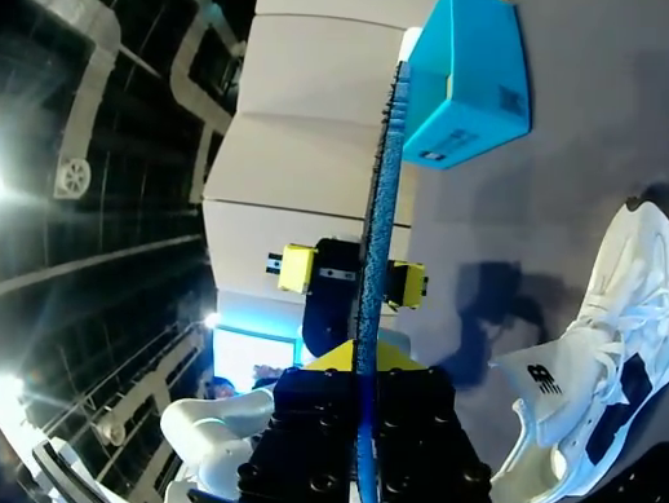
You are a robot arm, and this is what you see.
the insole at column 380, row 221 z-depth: 9.3 cm
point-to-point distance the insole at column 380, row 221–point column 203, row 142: 637.9 cm
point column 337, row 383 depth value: 8.4 cm
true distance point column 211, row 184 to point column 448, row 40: 158.2 cm
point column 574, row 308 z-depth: 20.7 cm
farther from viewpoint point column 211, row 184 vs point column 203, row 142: point column 203, row 142
